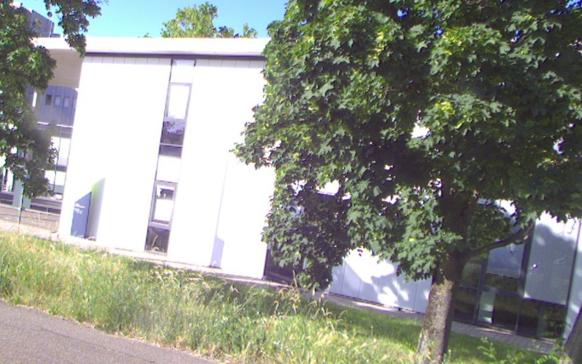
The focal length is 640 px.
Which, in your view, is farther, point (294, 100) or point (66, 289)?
point (66, 289)

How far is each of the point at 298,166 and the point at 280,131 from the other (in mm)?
1346

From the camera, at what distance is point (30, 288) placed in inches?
325

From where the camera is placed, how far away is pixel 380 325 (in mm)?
16532

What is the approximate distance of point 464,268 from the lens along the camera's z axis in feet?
30.5

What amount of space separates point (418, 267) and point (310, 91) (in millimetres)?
3993

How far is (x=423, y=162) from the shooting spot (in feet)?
26.2

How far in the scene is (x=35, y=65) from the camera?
1297 cm

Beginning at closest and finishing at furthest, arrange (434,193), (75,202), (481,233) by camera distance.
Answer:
(434,193) < (481,233) < (75,202)

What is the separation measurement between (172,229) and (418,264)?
1682 cm

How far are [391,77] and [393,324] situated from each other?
38.5ft

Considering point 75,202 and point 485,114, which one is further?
point 75,202

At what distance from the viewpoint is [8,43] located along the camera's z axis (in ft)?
44.6

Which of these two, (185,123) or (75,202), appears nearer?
(185,123)

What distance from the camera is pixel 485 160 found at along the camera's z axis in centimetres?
704

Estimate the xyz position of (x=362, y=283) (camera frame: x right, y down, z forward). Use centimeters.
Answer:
(231, 327, 2164)

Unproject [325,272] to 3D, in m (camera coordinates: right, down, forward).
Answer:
(0.51, 1.36, 10.13)

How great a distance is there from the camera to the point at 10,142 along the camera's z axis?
49.6ft

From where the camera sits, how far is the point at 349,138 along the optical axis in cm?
698

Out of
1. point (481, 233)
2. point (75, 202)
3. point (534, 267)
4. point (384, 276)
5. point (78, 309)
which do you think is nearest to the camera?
point (78, 309)

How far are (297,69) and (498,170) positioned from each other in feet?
8.00

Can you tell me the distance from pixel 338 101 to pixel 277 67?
0.73 m

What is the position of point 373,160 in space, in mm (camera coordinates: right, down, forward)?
(895, -215, 7338)
